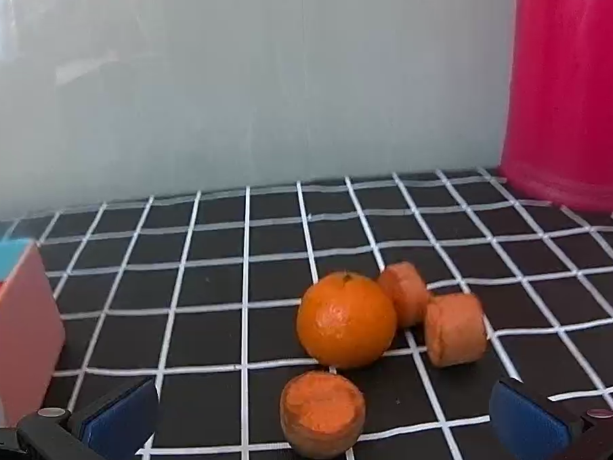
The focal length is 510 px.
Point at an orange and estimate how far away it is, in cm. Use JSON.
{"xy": [346, 319], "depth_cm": 20.6}
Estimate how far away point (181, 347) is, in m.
0.24
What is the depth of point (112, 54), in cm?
36.6
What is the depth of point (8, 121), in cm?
37.5
